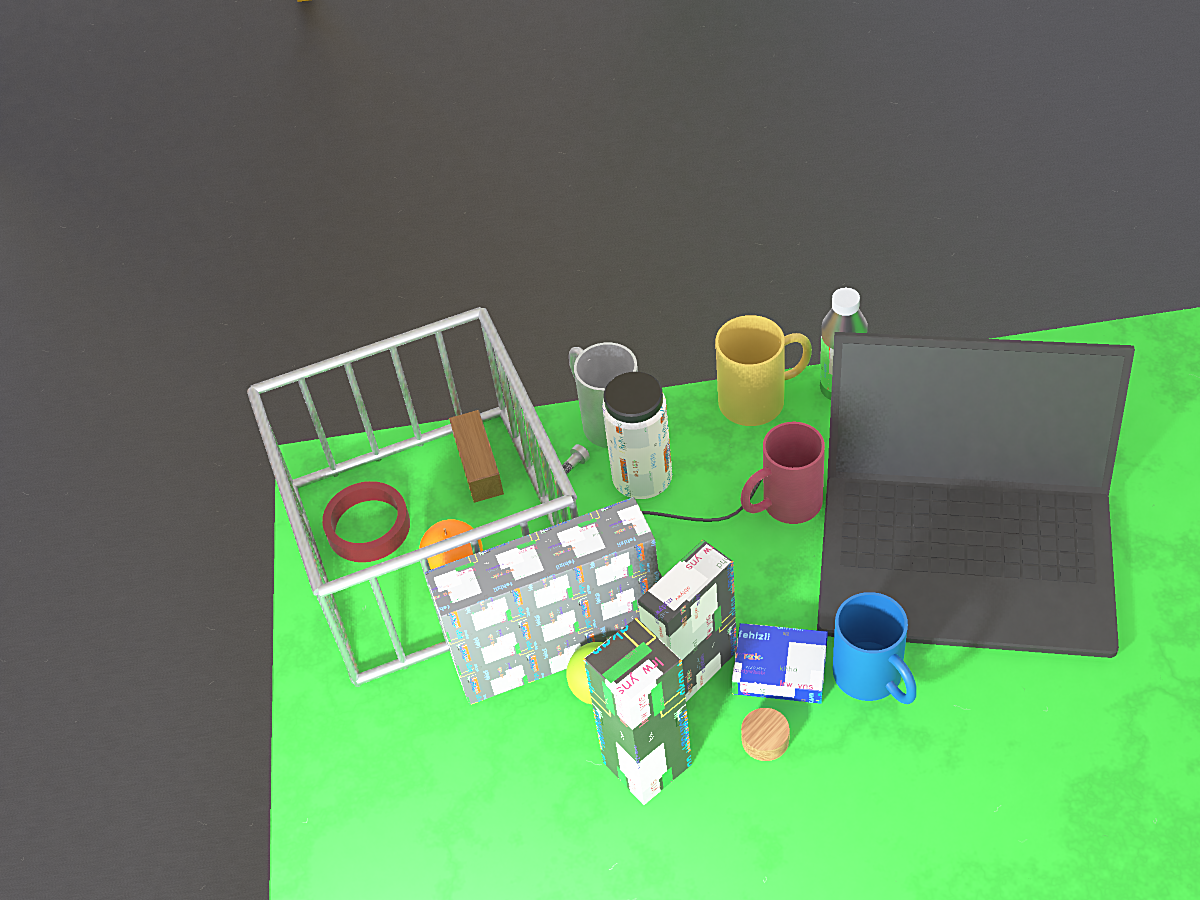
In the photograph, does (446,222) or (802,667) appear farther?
(446,222)

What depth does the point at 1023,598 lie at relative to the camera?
1624mm

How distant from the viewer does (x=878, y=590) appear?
1646 mm

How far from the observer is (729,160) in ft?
10.54

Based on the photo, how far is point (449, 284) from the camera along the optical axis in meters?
3.06

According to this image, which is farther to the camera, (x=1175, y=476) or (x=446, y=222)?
(x=446, y=222)

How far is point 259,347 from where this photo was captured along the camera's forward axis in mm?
3004

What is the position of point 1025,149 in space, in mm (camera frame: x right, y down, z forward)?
(859, -606, 3153)

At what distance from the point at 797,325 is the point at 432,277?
2.381 ft

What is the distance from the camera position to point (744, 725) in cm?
155.1

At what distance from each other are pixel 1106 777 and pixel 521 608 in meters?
0.59

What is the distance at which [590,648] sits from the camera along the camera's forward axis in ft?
5.19

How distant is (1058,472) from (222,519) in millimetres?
1578

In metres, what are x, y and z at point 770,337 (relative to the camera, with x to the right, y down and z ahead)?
(0.195, -0.129, 1.788)

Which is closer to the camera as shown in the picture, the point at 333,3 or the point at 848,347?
the point at 848,347

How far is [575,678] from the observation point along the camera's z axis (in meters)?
1.57

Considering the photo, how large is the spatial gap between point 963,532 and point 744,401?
28.6cm

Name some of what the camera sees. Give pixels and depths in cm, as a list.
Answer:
- box (639, 709): 139.5 cm
